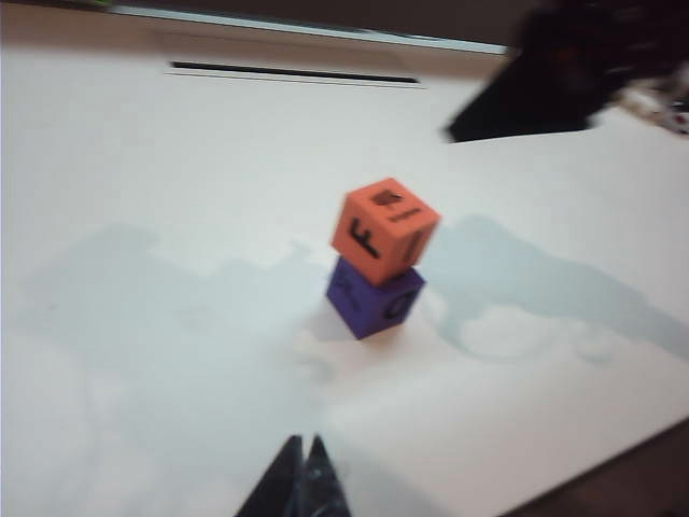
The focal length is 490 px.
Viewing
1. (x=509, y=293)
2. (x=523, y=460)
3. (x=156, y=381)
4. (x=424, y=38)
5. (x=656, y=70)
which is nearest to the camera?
(x=656, y=70)

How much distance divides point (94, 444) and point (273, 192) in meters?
0.274

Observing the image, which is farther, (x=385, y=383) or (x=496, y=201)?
(x=496, y=201)

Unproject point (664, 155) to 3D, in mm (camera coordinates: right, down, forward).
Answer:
(548, -184, 865)

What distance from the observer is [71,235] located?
37.4 cm

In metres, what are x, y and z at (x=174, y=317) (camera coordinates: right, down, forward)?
(-0.128, 0.041, 0.350)

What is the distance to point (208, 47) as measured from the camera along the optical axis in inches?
25.66

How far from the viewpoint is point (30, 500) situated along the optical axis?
249mm

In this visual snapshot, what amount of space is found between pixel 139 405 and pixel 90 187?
20.9cm

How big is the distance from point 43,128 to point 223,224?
0.192 metres

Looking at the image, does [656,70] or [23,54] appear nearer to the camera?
[656,70]

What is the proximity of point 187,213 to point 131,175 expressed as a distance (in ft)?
0.220

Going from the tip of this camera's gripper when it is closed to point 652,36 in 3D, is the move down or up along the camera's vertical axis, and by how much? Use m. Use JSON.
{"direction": "up", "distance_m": 0.144}

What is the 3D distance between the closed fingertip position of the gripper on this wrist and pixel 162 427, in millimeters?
234

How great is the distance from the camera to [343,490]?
299 millimetres

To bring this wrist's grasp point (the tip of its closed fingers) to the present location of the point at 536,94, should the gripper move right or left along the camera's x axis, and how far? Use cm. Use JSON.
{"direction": "right", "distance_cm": 10.6}

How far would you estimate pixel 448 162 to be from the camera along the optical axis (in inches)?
24.57

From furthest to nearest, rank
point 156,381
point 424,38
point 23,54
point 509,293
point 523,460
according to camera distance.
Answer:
point 424,38 > point 23,54 > point 509,293 > point 523,460 > point 156,381

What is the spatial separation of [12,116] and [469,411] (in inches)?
18.70

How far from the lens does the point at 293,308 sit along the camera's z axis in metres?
0.386

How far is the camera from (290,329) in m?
0.371

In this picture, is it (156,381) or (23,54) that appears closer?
(156,381)

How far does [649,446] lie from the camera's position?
392mm

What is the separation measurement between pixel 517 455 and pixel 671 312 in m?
0.298

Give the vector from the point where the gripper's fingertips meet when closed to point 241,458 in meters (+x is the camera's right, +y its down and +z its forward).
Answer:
(-0.058, 0.081, 0.199)

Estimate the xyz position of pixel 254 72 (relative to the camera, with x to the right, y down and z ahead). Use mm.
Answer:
(-130, -245, 643)

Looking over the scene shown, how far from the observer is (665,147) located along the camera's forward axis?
0.900 metres
